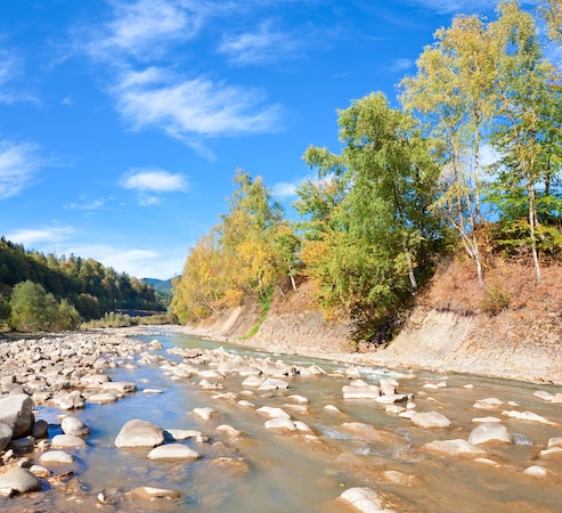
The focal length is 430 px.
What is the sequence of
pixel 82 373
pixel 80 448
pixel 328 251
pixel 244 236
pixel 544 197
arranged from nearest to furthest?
pixel 80 448
pixel 82 373
pixel 544 197
pixel 328 251
pixel 244 236

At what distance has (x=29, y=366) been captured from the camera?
768 inches

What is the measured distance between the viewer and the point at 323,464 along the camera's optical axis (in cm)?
694

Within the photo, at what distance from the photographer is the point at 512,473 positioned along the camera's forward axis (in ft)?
21.1

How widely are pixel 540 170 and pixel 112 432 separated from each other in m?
22.0

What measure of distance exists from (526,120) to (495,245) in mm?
6879

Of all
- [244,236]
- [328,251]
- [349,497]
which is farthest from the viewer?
[244,236]

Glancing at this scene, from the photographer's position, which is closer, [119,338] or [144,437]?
[144,437]

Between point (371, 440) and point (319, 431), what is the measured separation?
1120 millimetres

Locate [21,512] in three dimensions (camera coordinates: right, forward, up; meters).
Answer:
(-2.92, 5.01, -2.87)

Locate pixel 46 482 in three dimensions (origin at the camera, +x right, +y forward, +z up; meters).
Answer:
(-3.17, 5.99, -3.05)

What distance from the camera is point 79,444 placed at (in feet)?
25.2

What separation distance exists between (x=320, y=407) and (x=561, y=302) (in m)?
12.5

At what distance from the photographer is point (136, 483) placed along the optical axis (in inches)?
236

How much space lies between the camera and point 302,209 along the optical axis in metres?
36.9

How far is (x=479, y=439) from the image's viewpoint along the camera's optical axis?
8.10 m

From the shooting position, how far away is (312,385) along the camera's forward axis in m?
14.7

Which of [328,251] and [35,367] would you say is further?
[328,251]

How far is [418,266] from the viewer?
90.2 feet

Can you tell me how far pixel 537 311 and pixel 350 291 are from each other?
35.1 ft

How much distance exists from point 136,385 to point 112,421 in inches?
184

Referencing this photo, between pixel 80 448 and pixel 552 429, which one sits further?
pixel 552 429

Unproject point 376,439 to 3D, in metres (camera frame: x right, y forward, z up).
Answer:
(1.81, 8.30, -3.45)
